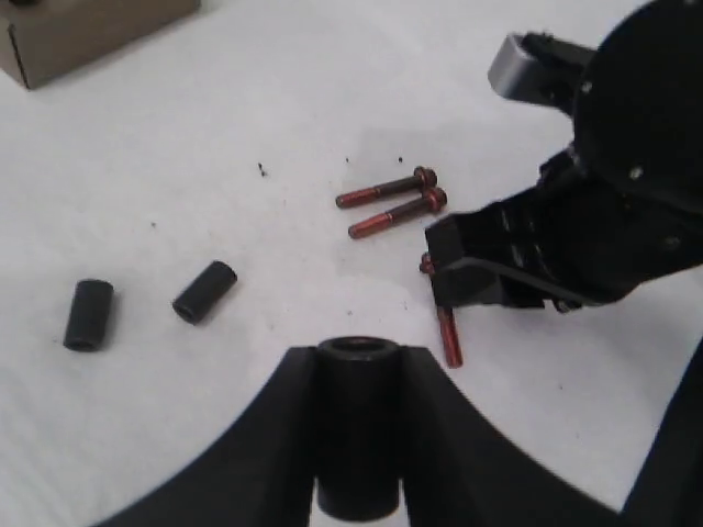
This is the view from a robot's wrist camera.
Pixel (x=264, y=254) and the black sleeve at (x=358, y=460) sit about 225 millimeters from each other.
From the viewpoint of this photo, the black sleeve at (x=358, y=460) is 105 millimeters away.
The distance between the lens and pixel (x=302, y=101) is 398 millimeters.
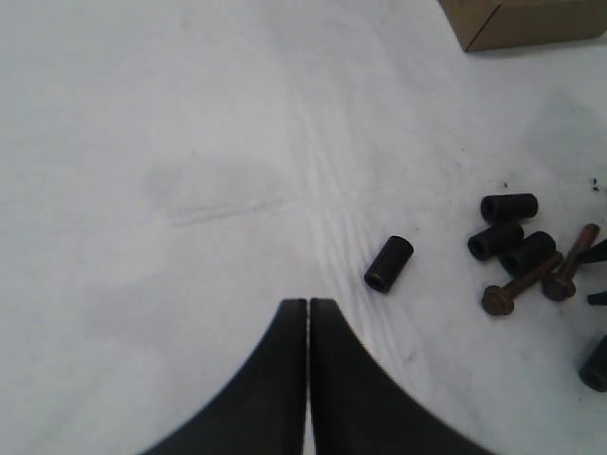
Pixel (x=141, y=329) and the lone sleeve at (x=389, y=264) sit about 146 millimeters from each other.
From the viewpoint of this photo, pixel (x=385, y=259) is 287 millimeters away.
The distance between the lens and the lone sleeve at (x=389, y=264) is 285 millimeters.
